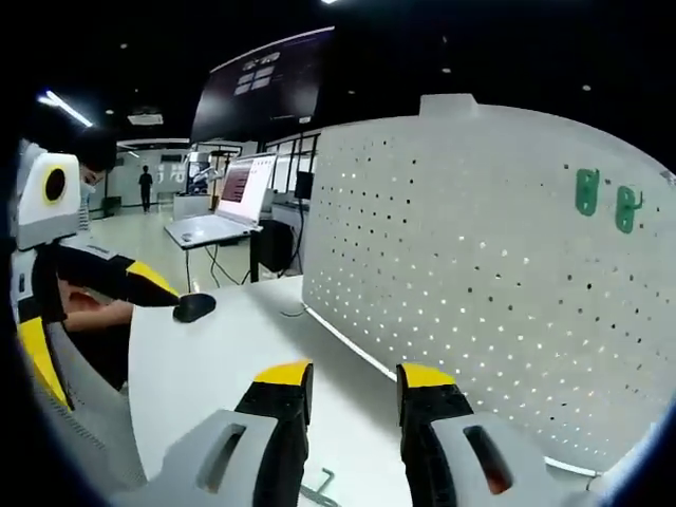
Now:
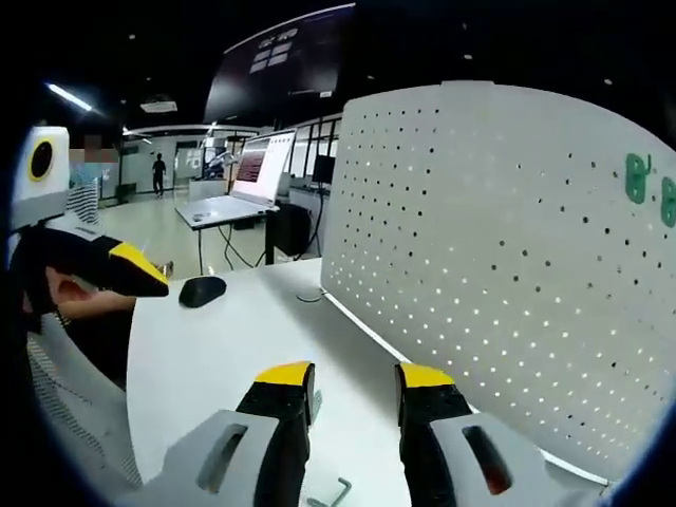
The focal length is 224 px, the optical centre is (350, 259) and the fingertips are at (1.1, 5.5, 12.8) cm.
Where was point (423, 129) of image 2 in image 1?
[398, 159]
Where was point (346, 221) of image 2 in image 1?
[326, 243]
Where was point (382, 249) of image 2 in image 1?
[362, 270]
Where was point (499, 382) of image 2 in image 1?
[480, 391]
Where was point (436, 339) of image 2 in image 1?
[420, 355]
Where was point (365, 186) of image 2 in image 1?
[346, 212]
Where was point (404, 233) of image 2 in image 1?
[382, 256]
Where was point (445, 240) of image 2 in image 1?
[424, 263]
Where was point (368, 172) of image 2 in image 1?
[348, 199]
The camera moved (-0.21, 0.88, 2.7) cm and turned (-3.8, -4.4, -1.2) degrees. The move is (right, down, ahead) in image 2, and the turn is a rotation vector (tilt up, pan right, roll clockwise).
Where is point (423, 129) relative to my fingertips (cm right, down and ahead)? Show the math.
In image 1: (398, 159)
Lens distortion: too large to triangulate
Depth by eye ≈ 22.6 cm
Right of the camera ≈ 8.6 cm
Down from the camera ≈ -15.6 cm
Offset = (right, down, depth) - fingertips = (8.6, -15.6, 22.6) - (1.1, 5.5, 12.8) = (7.5, -21.1, 9.8) cm
Is that point where the fingertips would close? no
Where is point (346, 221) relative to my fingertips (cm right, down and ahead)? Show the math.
In image 1: (326, 243)
Lens distortion: small
Without the rotation = (326, 243) rotated by (3.8, 4.4, 1.2) degrees = (344, 228)
Shift in y = 228 - 221 = 7 px, too small to triangulate
Depth by eye ≈ 36.2 cm
Right of the camera = (x - centre x) × depth / focal length = (346 - 350) × 36.2 / 224 = -0.6 cm
Down from the camera = (y - centre y) × depth / focal length = (221 - 259) × 36.2 / 224 = -6.1 cm
Offset = (right, down, depth) - fingertips = (-0.6, -6.1, 36.2) - (1.1, 5.5, 12.8) = (-1.7, -11.6, 23.4) cm
Is that point where the fingertips would close? no
